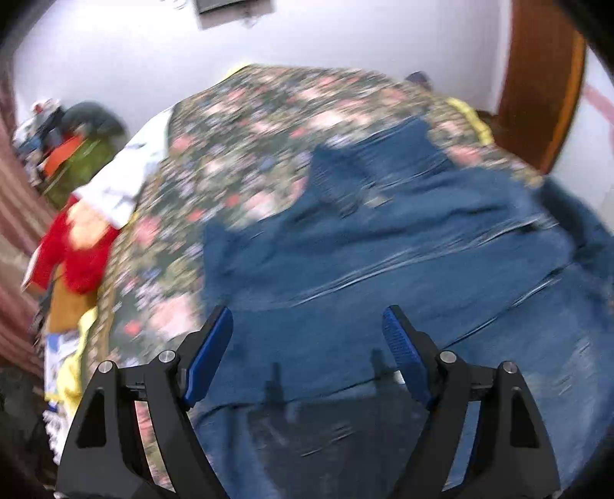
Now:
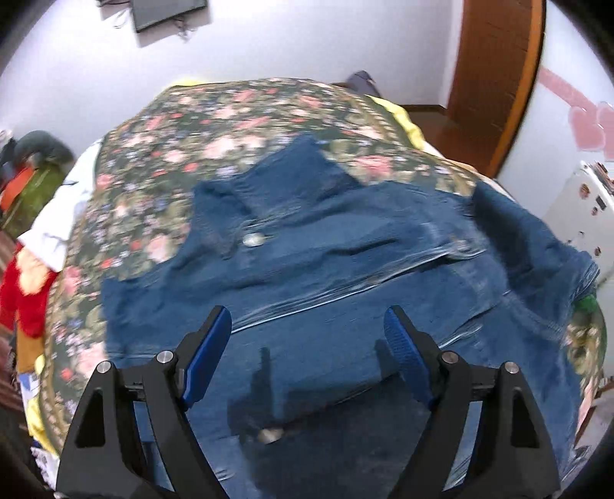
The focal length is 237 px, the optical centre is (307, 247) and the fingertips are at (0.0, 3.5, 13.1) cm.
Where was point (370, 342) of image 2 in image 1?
[477, 289]
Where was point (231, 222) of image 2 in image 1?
[351, 184]
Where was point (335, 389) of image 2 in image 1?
[454, 329]
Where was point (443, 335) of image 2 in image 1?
[532, 283]
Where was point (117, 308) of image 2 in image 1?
[221, 254]
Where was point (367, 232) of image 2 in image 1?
[475, 201]
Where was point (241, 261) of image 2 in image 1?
[363, 218]
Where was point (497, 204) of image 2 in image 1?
[560, 193]
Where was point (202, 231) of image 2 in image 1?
[321, 188]
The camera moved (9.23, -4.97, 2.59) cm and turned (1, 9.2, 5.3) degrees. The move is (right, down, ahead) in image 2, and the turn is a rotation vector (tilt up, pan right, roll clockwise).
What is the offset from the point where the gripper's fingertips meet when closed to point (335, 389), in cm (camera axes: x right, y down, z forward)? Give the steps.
In image 1: (454, 329)
Lens distortion: too large to triangulate
Depth by eye: about 15.4 cm
Right of the camera: about 2.1 cm
Down from the camera: about 10.7 cm
From the fingertips = (right, down, depth) - fingertips = (2.1, 10.7, 15.4) - (0.0, 3.5, 13.1) = (2.1, 7.2, 2.3) cm
Between the fingers? no
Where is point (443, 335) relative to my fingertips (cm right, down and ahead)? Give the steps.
In image 1: (532, 283)
Lens distortion: too large to triangulate
Depth by eye: about 14.7 cm
Right of the camera: about 10.2 cm
Down from the camera: about 6.6 cm
From the fingertips = (right, down, depth) - fingertips = (10.2, 6.6, 14.7) - (0.0, 3.5, 13.1) = (10.2, 3.1, 1.6) cm
Between the fingers? no
